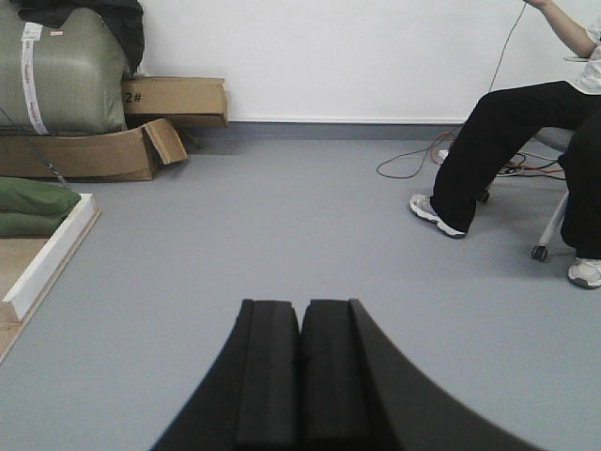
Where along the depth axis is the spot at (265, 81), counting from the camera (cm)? Approx. 257.7cm
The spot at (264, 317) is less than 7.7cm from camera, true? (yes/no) No
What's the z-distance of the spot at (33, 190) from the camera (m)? Approx. 1.727m
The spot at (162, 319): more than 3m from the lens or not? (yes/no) No
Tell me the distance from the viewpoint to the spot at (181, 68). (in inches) Approx. 99.7in
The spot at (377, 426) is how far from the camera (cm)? Approx. 8.2cm
